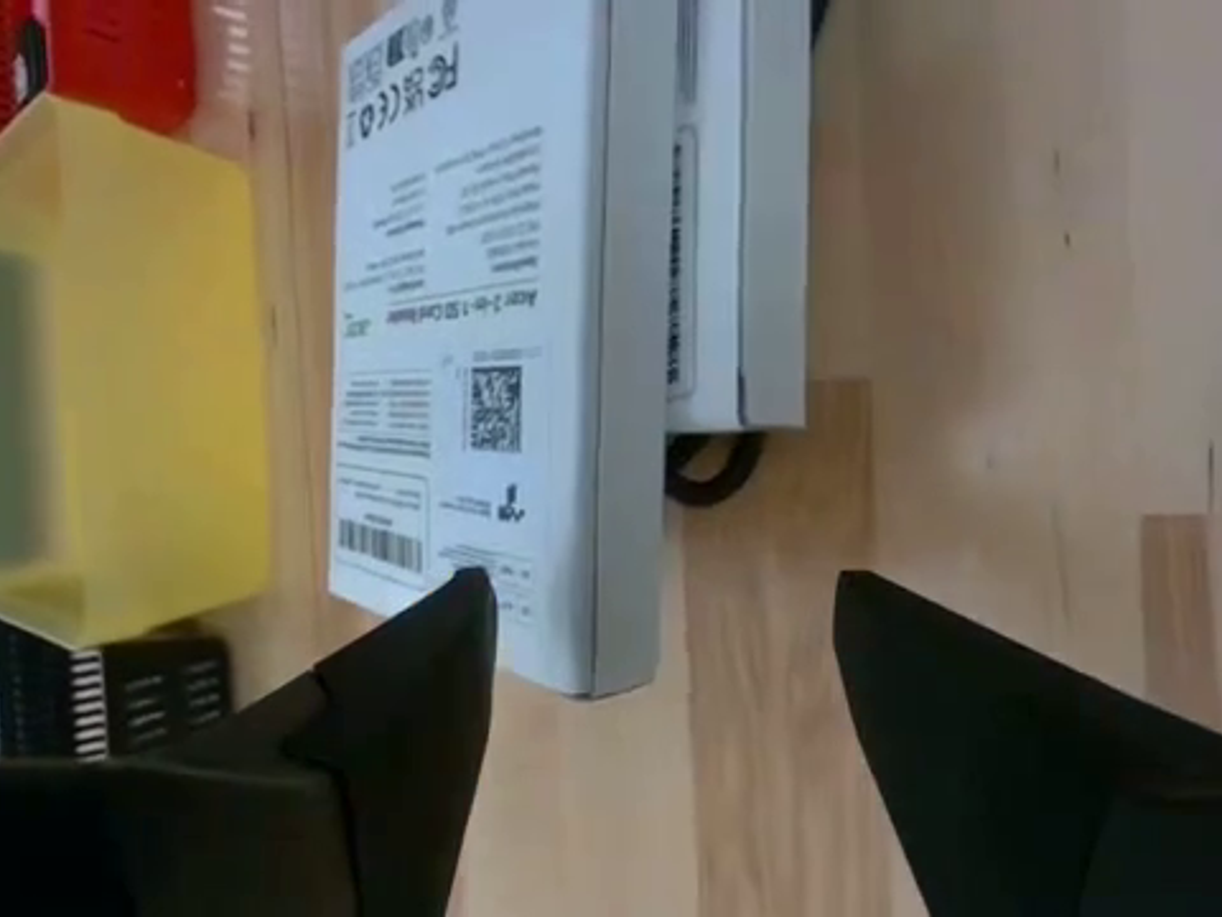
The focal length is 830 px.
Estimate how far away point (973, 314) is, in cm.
14.5
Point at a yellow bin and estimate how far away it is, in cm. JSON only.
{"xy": [77, 266], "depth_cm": 26.7}
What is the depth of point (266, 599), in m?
0.324
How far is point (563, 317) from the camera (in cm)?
11.4
